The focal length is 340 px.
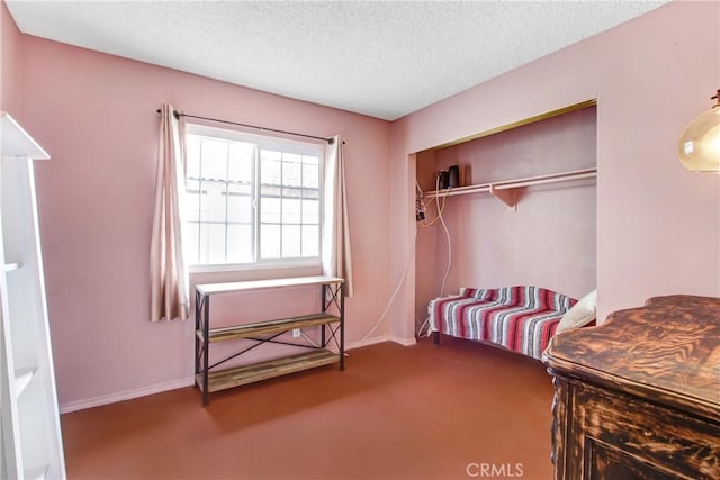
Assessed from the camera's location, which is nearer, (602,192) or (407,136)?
(602,192)

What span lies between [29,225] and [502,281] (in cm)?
369

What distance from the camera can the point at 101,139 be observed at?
2371 mm

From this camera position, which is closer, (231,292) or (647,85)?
(647,85)

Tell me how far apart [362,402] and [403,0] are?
252 centimetres

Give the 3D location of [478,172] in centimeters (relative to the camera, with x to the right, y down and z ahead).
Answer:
(135, -77, 388)

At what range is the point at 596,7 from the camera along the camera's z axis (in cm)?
187

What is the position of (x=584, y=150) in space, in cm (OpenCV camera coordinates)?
(196, -79, 298)

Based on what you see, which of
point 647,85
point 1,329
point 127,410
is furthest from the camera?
point 127,410

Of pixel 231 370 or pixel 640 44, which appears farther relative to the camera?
pixel 231 370

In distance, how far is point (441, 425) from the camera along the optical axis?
7.06 feet

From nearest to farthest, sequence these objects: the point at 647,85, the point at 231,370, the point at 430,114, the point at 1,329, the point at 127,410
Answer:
the point at 1,329 < the point at 647,85 < the point at 127,410 < the point at 231,370 < the point at 430,114

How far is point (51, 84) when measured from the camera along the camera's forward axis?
2.22 m

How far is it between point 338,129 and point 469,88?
1.29 meters

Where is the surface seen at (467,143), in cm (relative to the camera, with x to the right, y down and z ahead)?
(127, -114, 402)

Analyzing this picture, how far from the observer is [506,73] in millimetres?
2654

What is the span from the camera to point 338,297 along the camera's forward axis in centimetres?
344

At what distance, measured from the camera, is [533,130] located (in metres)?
3.38

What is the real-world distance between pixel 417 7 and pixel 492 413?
8.35 ft

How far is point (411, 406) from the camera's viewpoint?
2.39m

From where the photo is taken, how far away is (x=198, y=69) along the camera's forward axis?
2594 millimetres

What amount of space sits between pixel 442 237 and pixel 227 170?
8.45 feet

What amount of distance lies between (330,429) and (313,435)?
11cm
